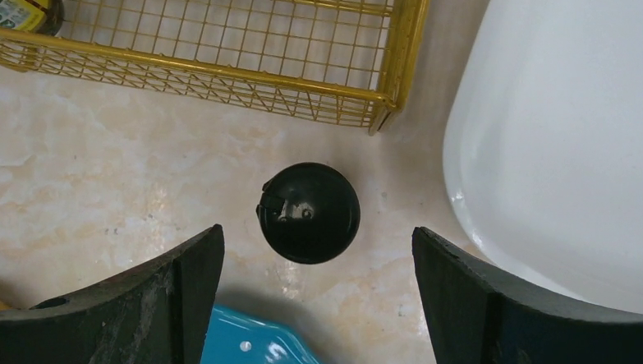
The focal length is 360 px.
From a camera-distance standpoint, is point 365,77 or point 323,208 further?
point 365,77

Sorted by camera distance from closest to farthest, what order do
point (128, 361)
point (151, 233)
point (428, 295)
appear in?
point (128, 361) < point (428, 295) < point (151, 233)

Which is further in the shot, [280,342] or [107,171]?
[107,171]

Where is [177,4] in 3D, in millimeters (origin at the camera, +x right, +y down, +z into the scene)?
(-101, -125, 250)

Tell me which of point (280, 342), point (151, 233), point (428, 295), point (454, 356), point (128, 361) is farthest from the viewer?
point (151, 233)

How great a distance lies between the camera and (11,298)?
26.1 centimetres

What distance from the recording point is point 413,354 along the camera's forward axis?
241mm

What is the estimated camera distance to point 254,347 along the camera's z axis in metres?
0.239

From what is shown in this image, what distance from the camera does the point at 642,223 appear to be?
0.751 ft

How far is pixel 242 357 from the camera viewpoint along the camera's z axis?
0.789 feet

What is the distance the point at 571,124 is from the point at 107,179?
0.324 m

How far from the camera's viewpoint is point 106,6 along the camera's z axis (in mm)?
252

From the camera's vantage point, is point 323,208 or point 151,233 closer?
point 323,208

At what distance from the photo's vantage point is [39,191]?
0.260 metres

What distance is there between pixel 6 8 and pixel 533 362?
0.260m

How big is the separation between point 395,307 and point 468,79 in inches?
6.38

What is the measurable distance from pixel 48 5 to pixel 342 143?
188 millimetres

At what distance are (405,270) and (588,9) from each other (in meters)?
0.212

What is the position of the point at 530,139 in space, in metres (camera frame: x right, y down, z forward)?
(0.140, -0.029, 0.234)

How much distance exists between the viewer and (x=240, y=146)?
250 millimetres

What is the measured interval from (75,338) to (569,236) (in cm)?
27.0

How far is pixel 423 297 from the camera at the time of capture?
0.438ft

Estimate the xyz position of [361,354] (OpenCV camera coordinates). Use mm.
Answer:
(28, 119, 243)
